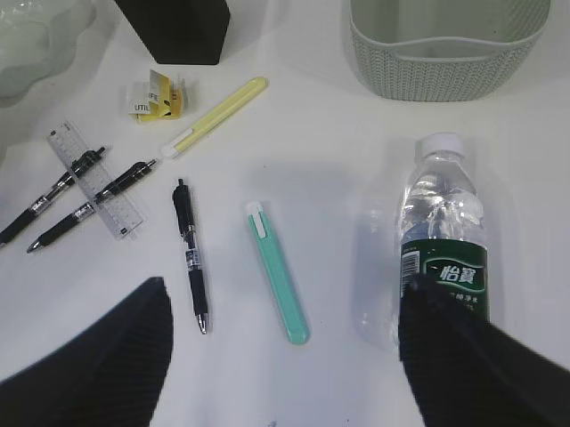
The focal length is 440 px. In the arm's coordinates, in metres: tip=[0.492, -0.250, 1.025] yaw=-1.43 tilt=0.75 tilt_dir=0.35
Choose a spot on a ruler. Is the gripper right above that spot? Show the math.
Ruler: at (118, 213)
Spot straight below the gripper: (334, 317)
Offset right in the picture: about -0.206 m
Offset up in the picture: about 0.103 m
Picture right, in the arm's axes = (cos(yaw), sin(yaw)) = (cos(-1.43), sin(-1.43)) = (0.140, -0.990)
Picture up, in the arm's axes = (-sin(yaw), cos(yaw)) = (0.990, 0.140)
Move = offset right * picture right + offset up * picture up = -0.206 * (0.140, -0.990) + 0.103 * (0.990, 0.140) = (0.073, 0.218) m
Goal = tip + move = (0.492, -0.250) + (0.073, 0.218) = (0.565, -0.032) m
Length of the move = sqrt(0.073^2 + 0.218^2) = 0.230 m
Lined up (within 0.02 m)? 0.230 >= 0.02, so no
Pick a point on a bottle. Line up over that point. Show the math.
Bottle: at (440, 224)
Spot straight below the gripper: (334, 317)
Offset right in the picture: about 0.080 m
Offset up in the picture: about 0.061 m
Picture right, in the arm's axes = (cos(yaw), sin(yaw)) = (cos(-1.43), sin(-1.43)) = (0.140, -0.990)
Picture up, in the arm's axes = (-sin(yaw), cos(yaw)) = (0.990, 0.140)
Move = offset right * picture right + offset up * picture up = 0.080 * (0.140, -0.990) + 0.061 * (0.990, 0.140) = (0.072, -0.071) m
Goal = tip + move = (0.492, -0.250) + (0.072, -0.071) = (0.564, -0.321) m
Length of the move = sqrt(0.072^2 + (-0.071)^2) = 0.101 m
Lined up to begin with (within 0.02 m)? 0.101 >= 0.02, so no
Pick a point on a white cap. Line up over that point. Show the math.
White cap: at (446, 141)
Spot straight below the gripper: (334, 317)
Offset right in the picture: about 0.095 m
Offset up in the picture: about 0.132 m
Picture right, in the arm's axes = (cos(yaw), sin(yaw)) = (cos(-1.43), sin(-1.43)) = (0.140, -0.990)
Picture up, in the arm's axes = (-sin(yaw), cos(yaw)) = (0.990, 0.140)
Move = offset right * picture right + offset up * picture up = 0.095 * (0.140, -0.990) + 0.132 * (0.990, 0.140) = (0.144, -0.076) m
Goal = tip + move = (0.492, -0.250) + (0.144, -0.076) = (0.636, -0.326) m
Length of the move = sqrt(0.144^2 + (-0.076)^2) = 0.163 m
Lined up to begin with (within 0.02 m)? 0.163 >= 0.02, so no
